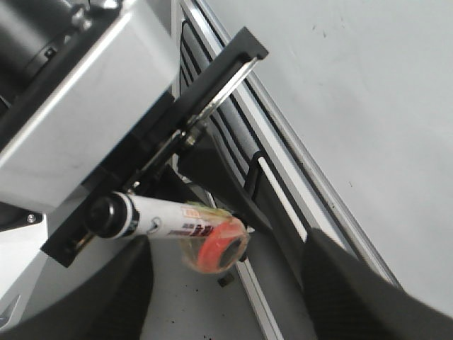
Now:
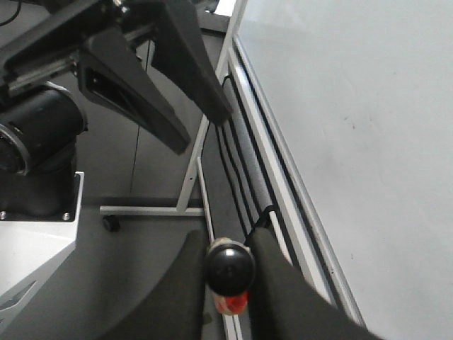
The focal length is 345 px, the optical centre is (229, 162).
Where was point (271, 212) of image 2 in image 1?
[260, 159]
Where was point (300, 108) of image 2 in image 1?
[262, 33]
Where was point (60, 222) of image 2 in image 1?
[26, 226]
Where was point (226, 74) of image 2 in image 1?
[183, 18]
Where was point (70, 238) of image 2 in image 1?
[42, 240]
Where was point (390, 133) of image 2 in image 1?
[366, 29]
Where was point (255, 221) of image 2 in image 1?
[246, 172]
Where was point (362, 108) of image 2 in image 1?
[328, 9]
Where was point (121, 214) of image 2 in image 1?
hidden
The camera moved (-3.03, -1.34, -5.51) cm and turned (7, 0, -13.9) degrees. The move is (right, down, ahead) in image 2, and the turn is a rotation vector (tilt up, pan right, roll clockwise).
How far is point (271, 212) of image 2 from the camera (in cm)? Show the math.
Same point in image 1: (260, 159)
Lens distortion: small
Without the rotation = (260, 159) rotated by (-7, 0, 13.9) degrees = (255, 209)
Shift in x = 255 − 271 = -16 px
Pixels from centre = 255 − 229 = 26 px
Depth = (focal length × move right − pixels from centre × move ahead) / shift = (345 × (-3.03) − 26 × (-5.51)) / (-16) = (-1045.35 − (-143.26)) / (-16) = -902.09 / (-16) = 56.4 cm
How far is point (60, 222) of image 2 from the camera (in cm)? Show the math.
Same point in image 1: (26, 226)
Lens distortion: small
Without the rotation = (26, 226) rotated by (-7, 0, 13.9) degrees = (7, 218)
Shift in x = 7 − 60 = -53 px
Pixels from centre = 7 − 229 = -222 px
Depth = (focal length × move right − pixels from centre × move ahead) / shift = (345 × (-3.03) − (-222) × (-5.51)) / (-53) = (-1045.35 − 1223.22) / (-53) = -2268.57 / (-53) = 42.8 cm
